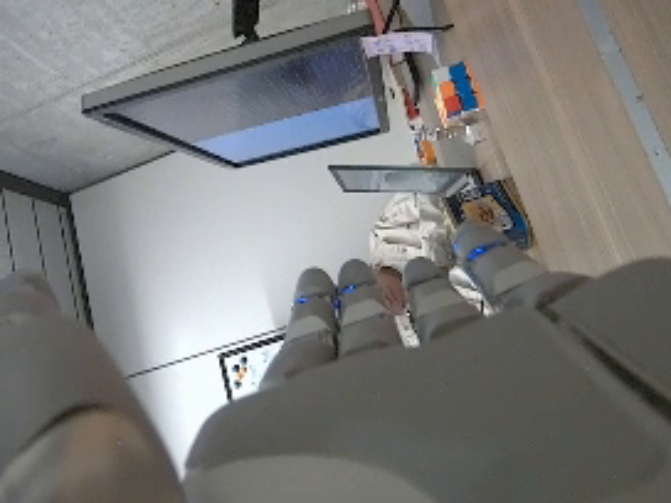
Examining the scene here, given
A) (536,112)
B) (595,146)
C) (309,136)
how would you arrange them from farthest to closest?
(309,136) > (536,112) > (595,146)

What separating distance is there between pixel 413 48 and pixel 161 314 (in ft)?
6.49

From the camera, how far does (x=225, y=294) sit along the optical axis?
235.8 centimetres

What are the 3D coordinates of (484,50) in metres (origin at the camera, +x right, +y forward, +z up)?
(0.126, 0.499, 0.164)

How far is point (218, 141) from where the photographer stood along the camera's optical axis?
37.43 inches

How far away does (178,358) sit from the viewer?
7.673ft

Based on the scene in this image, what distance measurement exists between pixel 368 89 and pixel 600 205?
0.52 metres

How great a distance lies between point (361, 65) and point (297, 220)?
1.68 m

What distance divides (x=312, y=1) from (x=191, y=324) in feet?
4.34

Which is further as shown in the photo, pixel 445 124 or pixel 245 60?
pixel 445 124

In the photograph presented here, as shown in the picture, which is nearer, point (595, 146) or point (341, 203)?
point (595, 146)

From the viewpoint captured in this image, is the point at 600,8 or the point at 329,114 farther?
the point at 329,114

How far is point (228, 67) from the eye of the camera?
0.61 m

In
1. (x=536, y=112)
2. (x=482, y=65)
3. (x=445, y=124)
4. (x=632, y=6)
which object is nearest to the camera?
(x=632, y=6)

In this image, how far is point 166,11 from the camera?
1562 mm

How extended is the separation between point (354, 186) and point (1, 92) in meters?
1.31

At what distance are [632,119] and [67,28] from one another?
5.277 feet

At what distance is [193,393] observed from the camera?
91.06 inches

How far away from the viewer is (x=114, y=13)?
1494 millimetres

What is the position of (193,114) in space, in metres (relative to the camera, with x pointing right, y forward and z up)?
(-0.207, 0.751, 0.182)

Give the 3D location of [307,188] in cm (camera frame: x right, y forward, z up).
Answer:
(-14.1, 238.5, 25.8)

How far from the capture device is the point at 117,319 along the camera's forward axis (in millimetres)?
2380

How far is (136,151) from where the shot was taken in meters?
2.33
